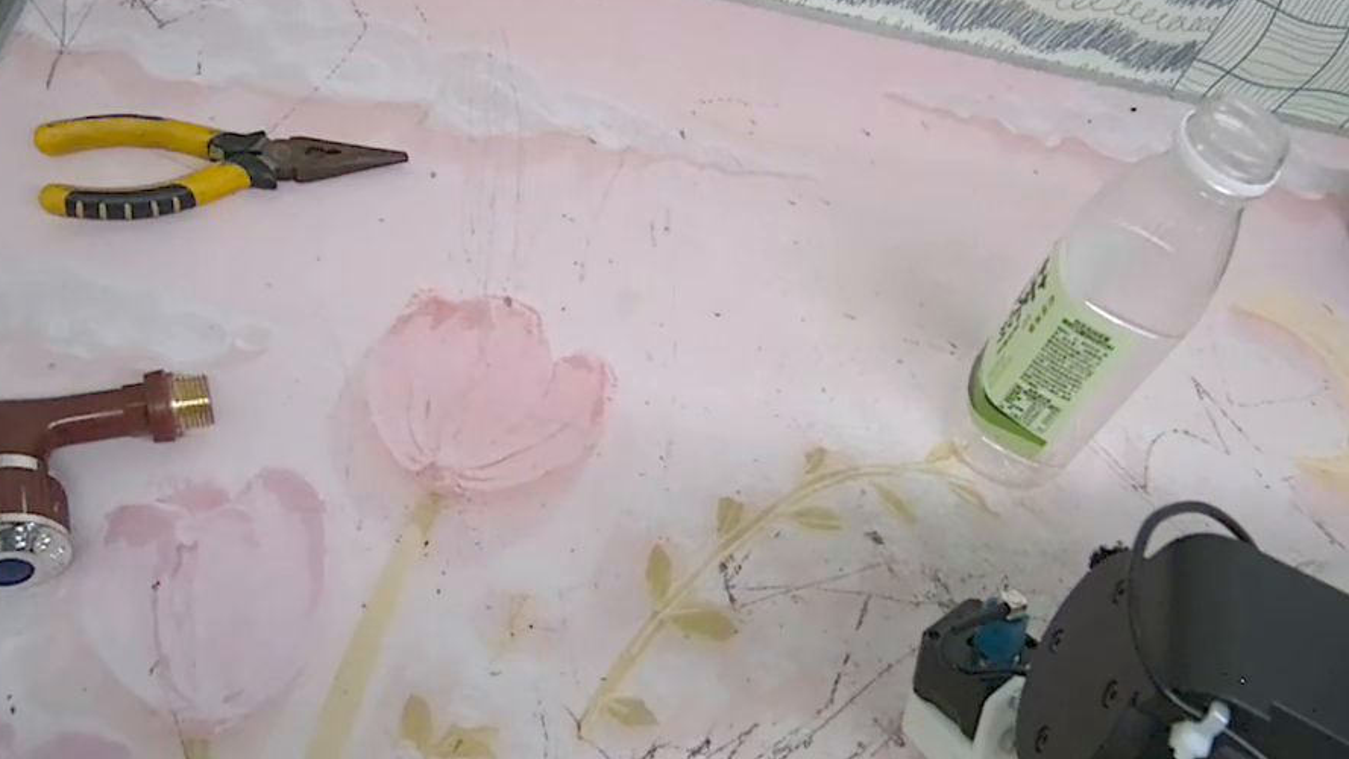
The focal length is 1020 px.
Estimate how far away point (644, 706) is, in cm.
40.9
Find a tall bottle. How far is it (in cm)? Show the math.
Pixel: (1119, 295)
Endpoints: (1057, 243), (1184, 335)
Size in the image = sqrt((1184 - 1057)**2 + (335 - 243)**2) = 157 px
True size ~ 6.3 cm
Distance from the camera = focal length * true size / size in the image = 1020 * 6.3 / 157 = 40.9 cm
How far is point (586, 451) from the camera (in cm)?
46.9
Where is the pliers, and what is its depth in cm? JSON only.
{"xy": [260, 161], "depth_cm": 49.5}
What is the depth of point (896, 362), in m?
0.553
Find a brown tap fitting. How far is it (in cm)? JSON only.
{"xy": [6, 510], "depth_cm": 34.9}
